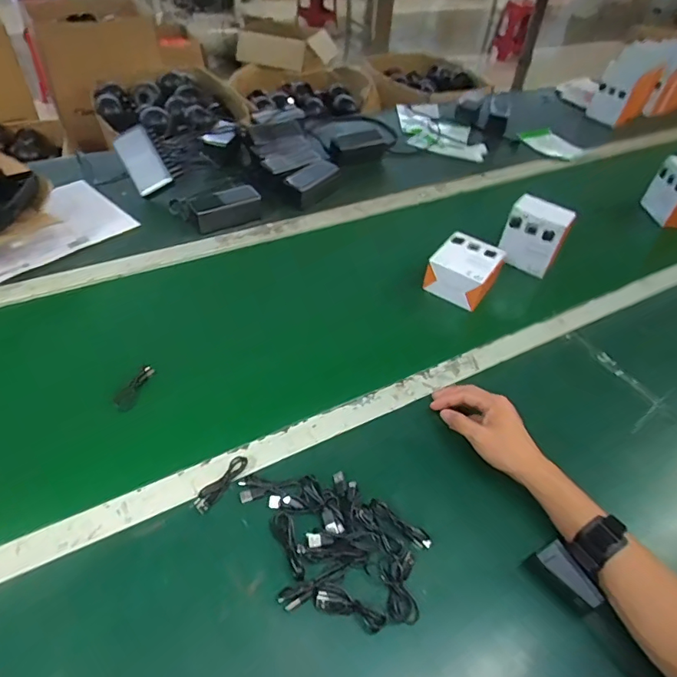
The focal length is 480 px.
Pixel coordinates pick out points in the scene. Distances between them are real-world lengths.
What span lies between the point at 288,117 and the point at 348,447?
865 millimetres

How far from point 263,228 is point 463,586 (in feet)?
2.201

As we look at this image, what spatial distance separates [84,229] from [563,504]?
33.75 inches

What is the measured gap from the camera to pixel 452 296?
2.704 ft

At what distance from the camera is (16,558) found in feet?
1.604

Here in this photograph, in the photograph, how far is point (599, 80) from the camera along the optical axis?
1450 millimetres

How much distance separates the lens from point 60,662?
1.457ft

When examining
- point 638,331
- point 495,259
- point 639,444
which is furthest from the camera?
point 638,331

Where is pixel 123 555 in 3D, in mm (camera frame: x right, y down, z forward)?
(-226, 227, 504)

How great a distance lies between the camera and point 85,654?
450 millimetres

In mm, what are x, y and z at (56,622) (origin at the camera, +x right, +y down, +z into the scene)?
(-271, 273, 463)

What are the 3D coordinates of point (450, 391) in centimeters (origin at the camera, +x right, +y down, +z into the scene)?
(14.9, 7.1, 63.6)

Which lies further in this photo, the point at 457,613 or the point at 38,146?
the point at 38,146

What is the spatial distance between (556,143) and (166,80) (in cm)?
155.5

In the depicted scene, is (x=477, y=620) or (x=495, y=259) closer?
(x=477, y=620)

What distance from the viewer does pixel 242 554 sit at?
50.9cm

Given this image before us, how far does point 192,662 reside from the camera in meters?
0.450

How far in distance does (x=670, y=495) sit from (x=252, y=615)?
52.2 centimetres

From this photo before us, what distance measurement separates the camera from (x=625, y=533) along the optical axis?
1.602ft

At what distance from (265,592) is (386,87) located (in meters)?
2.188

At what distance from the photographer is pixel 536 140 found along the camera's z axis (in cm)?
125.8

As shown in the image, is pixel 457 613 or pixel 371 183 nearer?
pixel 457 613

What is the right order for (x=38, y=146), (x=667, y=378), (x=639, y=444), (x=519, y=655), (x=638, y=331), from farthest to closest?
(x=38, y=146) → (x=667, y=378) → (x=638, y=331) → (x=639, y=444) → (x=519, y=655)
